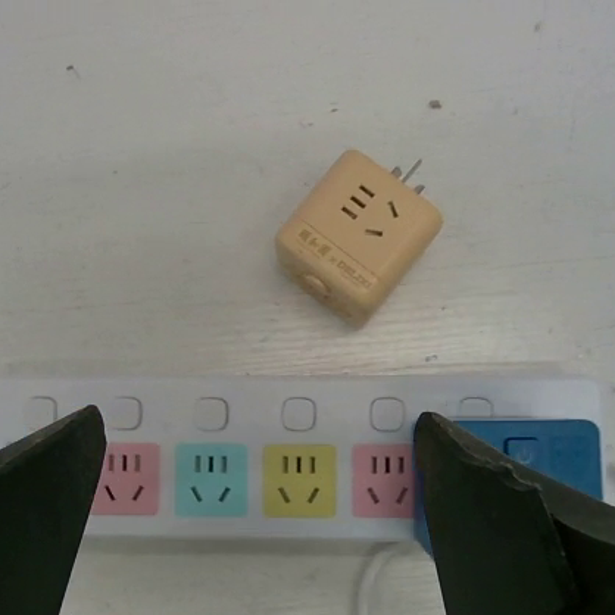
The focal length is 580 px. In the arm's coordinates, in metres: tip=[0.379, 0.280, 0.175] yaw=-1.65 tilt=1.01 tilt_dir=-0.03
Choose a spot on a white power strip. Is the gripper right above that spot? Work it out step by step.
White power strip: pixel (212, 456)
Going straight down, the gripper lands at: (290, 429)
Gap right in the image ≈ -0.037 m
Gap up in the image ≈ -0.013 m
Image right, in the arm's axes = (cos(yaw), sin(yaw)) = (cos(-1.65), sin(-1.65)) = (-0.079, -0.997)
Image up, in the arm's axes = (-sin(yaw), cos(yaw)) = (0.997, -0.079)
Move = gap right · image right + gap up · image up = -0.037 · (-0.079, -0.997) + (-0.013) · (0.997, -0.079) = (-0.010, 0.038) m
New position = tip + move = (0.379, 0.280) + (-0.010, 0.038) = (0.369, 0.318) m
Distance to move = √((-0.010)² + 0.038²) = 0.039 m
Lined up (within 0.02 m)? 0.039 ≥ 0.02, so no
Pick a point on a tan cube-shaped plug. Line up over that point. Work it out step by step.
Tan cube-shaped plug: pixel (359, 231)
Going straight down, the gripper lands at: (290, 429)
Gap right in the image ≈ 0.031 m
Gap up in the image ≈ 0.086 m
Image right, in the arm's axes = (cos(yaw), sin(yaw)) = (cos(-1.65), sin(-1.65)) = (-0.079, -0.997)
Image up, in the arm's axes = (-sin(yaw), cos(yaw)) = (0.997, -0.079)
Move = gap right · image right + gap up · image up = 0.031 · (-0.079, -0.997) + 0.086 · (0.997, -0.079) = (0.083, -0.038) m
New position = tip + move = (0.379, 0.280) + (0.083, -0.038) = (0.462, 0.242) m
Distance to move = √(0.083² + (-0.038)²) = 0.091 m
Lined up before the move (within 0.02 m)? 0.091 ≥ 0.02, so no
